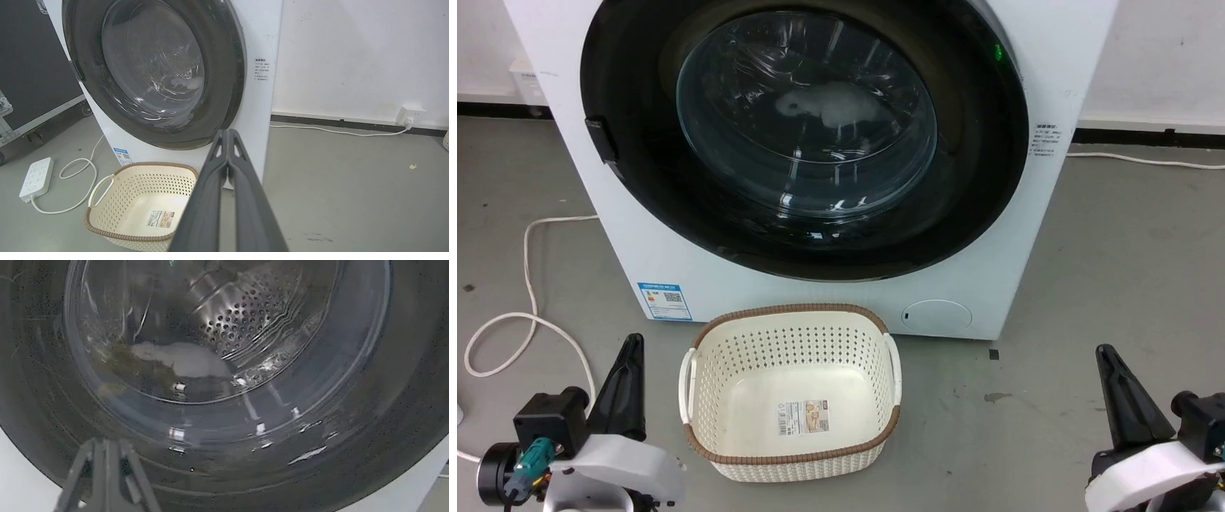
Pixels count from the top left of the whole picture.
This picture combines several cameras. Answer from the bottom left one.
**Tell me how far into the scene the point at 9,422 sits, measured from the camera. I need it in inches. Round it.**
16 inches

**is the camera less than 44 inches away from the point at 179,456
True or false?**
true

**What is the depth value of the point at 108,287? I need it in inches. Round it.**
17 inches

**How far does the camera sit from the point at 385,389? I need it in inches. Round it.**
18 inches

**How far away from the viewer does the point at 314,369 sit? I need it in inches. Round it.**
20 inches

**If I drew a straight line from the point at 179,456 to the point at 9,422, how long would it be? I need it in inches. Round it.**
8 inches

